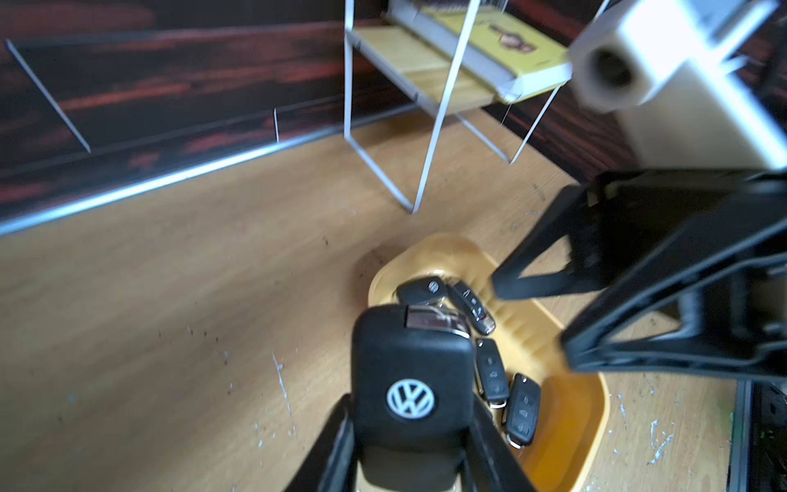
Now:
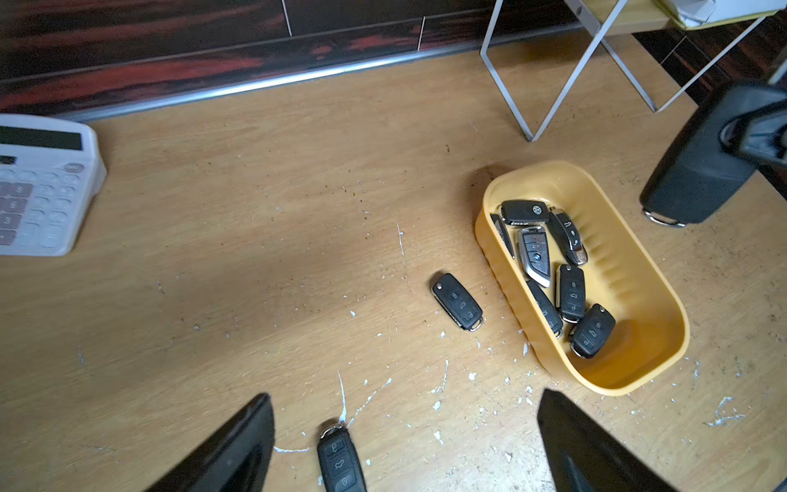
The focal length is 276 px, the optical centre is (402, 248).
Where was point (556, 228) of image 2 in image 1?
[457, 300]
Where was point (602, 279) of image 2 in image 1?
[514, 339]
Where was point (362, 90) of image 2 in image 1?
[211, 195]
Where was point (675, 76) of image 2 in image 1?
[516, 132]
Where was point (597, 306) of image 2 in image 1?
[518, 377]
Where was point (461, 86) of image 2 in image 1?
[330, 170]
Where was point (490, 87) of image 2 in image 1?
[361, 166]
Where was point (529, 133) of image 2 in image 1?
[408, 205]
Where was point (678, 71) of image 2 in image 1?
[517, 128]
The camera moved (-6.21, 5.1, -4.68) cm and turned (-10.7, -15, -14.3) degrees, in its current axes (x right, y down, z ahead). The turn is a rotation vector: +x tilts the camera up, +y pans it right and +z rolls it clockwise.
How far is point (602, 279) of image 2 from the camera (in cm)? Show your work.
Same point in image 1: (514, 339)
Lens distortion: small
Corrected for the turn = (514, 339) rotated by (10.7, 15, 14.3) degrees = (576, 329)
Shift in y = 329 − 279 = 50 px
Pixels from centre = 329 − 248 = 81 px
Depth = (focal length × move down − pixels from centre × move ahead) ÷ shift = (276 × 5.1 − 81 × (-4.68)) ÷ 50 = (1407.6 − (-379.08)) ÷ 50 = 1786.68 ÷ 50 = 35.7 cm
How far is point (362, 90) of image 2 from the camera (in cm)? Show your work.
Same point in image 1: (211, 195)
Lens distortion: small, but non-square pixels can throw off triangulation
Estimated depth ≈ 45.9 cm
